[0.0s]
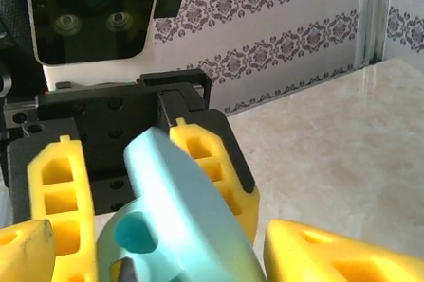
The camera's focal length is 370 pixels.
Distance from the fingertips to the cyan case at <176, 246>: 1 cm.
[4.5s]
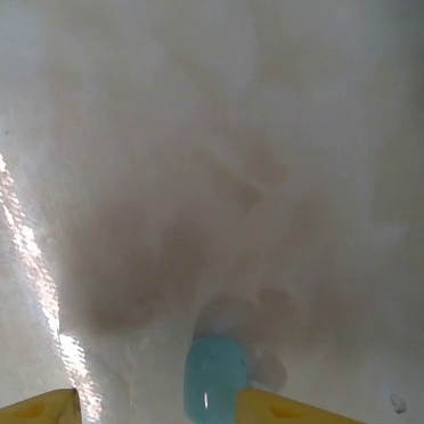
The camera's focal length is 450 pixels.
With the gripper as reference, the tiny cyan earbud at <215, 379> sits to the right.
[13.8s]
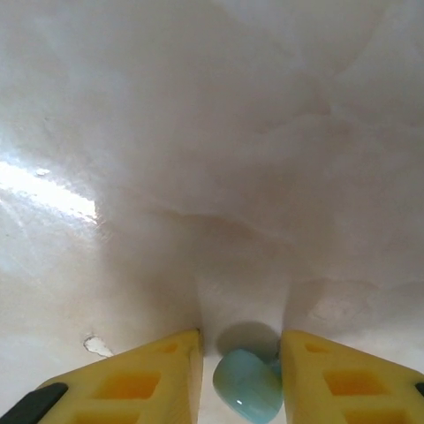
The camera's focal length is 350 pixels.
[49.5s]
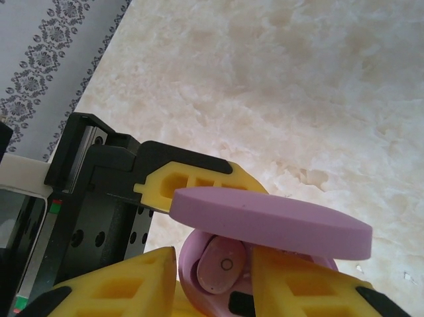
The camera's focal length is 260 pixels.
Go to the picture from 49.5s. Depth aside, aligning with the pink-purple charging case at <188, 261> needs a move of 1 cm left and 1 cm down.
